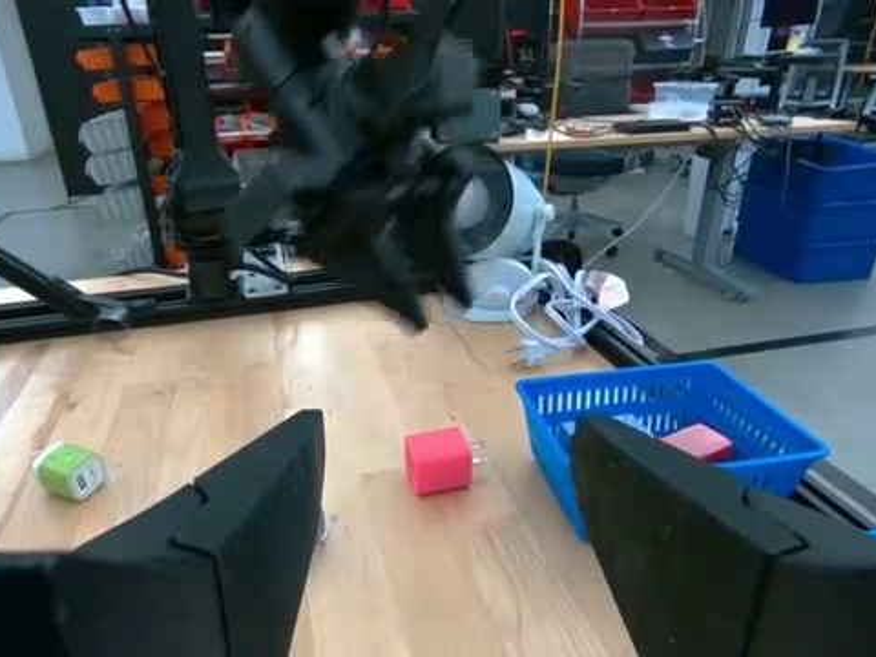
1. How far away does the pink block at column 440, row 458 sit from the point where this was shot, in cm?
38.7 centimetres or so.
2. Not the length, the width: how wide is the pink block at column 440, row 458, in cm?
Around 4.4 centimetres across.
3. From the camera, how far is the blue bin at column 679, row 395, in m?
The camera is 0.435 metres from the blue bin at column 679, row 395.
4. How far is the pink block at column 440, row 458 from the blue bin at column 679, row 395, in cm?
Around 19.0 centimetres, point to point.
